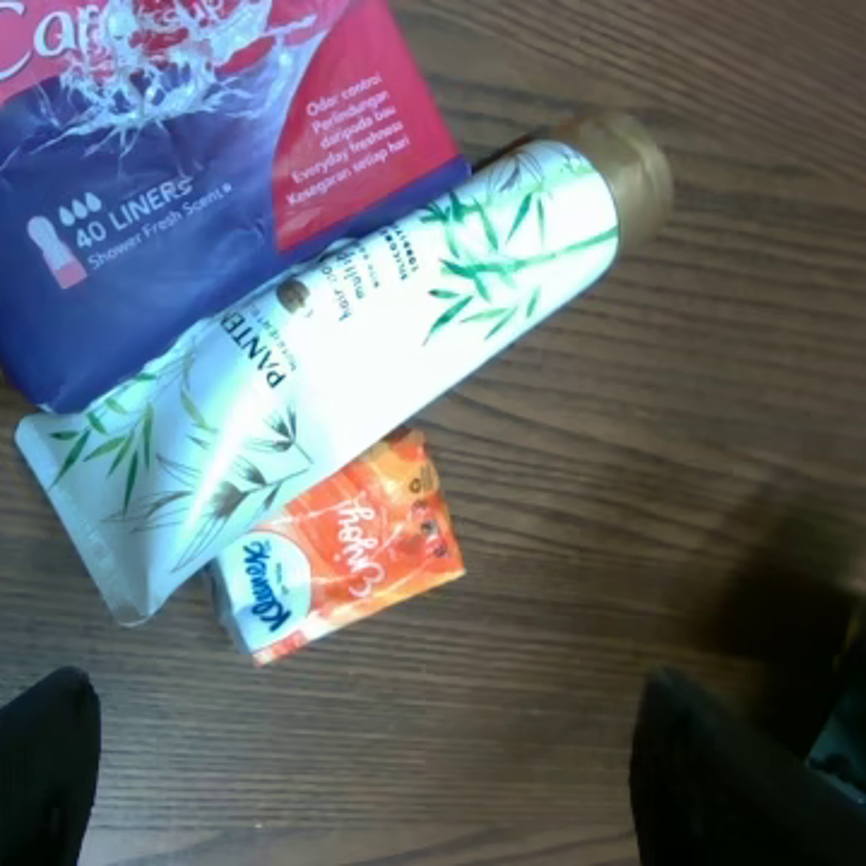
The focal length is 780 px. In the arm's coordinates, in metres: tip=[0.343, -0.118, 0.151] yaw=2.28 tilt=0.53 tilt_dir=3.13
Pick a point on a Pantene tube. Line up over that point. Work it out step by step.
Pantene tube: at (328, 362)
Spot straight below the gripper: (189, 540)
Error right in the image ≈ 0.038 m
Error up in the image ≈ 0.045 m
Image right, in the arm's axes = (cos(yaw), sin(yaw)) = (cos(2.28), sin(2.28)) = (-0.651, 0.759)
Image up, in the arm's axes = (-sin(yaw), cos(yaw)) = (-0.759, -0.651)
Move = error right × image right + error up × image up = 0.038 × (-0.651, 0.759) + 0.045 × (-0.759, -0.651) = (-0.059, 0.000) m
New position = tip + move = (0.343, -0.118) + (-0.059, 0.000) = (0.284, -0.118) m
Distance to move = √((-0.059)² + 0.000²) = 0.059 m
Lined up before the move (within 0.02 m)? 0.059 ≥ 0.02, so no
